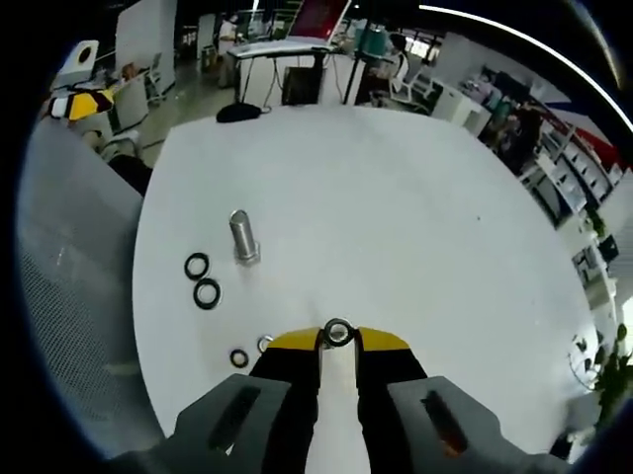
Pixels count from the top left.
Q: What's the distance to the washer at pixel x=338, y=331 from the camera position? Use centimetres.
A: 11.9
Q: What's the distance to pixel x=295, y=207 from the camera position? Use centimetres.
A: 28.0
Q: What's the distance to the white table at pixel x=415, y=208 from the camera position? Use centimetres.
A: 32.7
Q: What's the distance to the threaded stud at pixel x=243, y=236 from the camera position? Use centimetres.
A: 18.4
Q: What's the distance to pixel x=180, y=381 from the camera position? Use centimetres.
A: 12.9
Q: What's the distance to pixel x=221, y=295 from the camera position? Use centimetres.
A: 19.3
